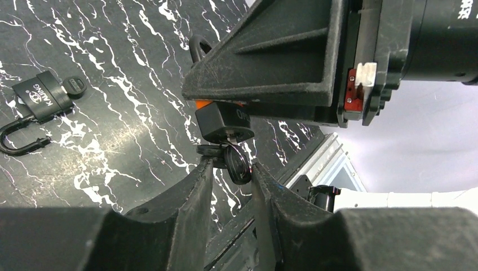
> The black padlock at 44,95, relative to the gripper: left side or right side?
Left
> how far ahead along the gripper direction is the black padlock at 44,95
Give it in mm.
168 mm
